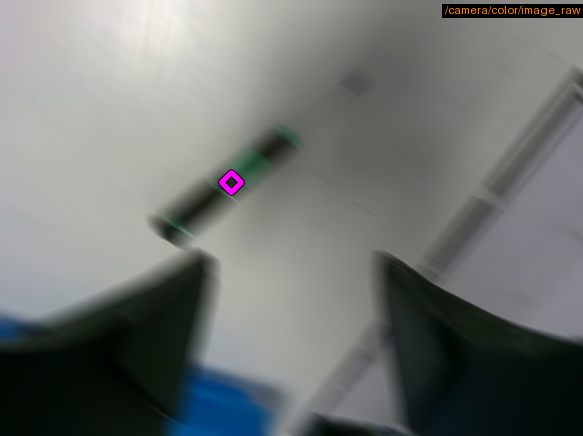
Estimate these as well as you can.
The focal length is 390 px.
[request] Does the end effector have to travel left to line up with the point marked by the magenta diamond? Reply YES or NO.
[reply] YES
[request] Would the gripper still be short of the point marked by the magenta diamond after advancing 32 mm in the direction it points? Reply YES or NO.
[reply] YES
